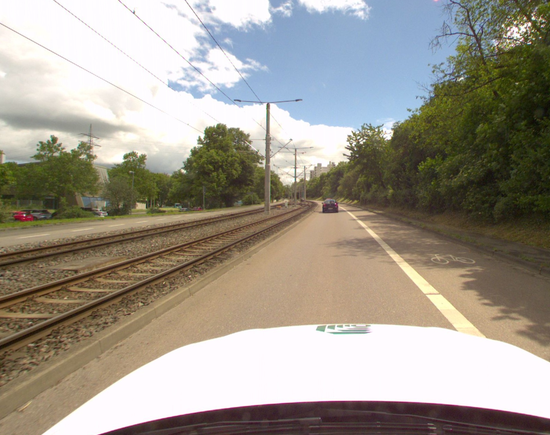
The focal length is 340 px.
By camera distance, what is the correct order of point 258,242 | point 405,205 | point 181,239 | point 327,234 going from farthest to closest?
point 405,205
point 327,234
point 181,239
point 258,242

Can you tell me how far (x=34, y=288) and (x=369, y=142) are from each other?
37.8 metres

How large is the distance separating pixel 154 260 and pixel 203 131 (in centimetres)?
4636

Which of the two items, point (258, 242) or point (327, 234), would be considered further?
point (327, 234)

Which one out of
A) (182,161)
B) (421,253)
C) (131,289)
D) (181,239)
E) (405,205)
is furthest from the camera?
(182,161)

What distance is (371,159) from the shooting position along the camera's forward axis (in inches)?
1553

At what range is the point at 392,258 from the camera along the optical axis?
8.21 m

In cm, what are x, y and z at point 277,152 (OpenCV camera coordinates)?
(47, -617, 3249)

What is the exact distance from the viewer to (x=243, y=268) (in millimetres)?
7892

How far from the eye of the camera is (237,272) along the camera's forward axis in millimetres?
7504

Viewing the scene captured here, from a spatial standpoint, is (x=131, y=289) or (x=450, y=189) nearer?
(x=131, y=289)

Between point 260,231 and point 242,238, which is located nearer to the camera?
point 242,238

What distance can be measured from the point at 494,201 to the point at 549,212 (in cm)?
367

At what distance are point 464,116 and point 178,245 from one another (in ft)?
44.4

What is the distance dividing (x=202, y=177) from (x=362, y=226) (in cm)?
3766

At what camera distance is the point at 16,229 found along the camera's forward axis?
22890 millimetres

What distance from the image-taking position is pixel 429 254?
8.47m

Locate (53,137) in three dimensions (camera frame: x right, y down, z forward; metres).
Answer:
(-29.70, -11.15, 52.74)

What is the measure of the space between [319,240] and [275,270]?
209 inches

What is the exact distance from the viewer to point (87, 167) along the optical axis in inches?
2009

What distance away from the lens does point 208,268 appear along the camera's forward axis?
8191 millimetres

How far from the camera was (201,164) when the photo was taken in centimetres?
5043

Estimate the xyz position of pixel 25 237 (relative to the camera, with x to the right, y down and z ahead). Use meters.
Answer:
(-10.92, 0.80, 17.76)
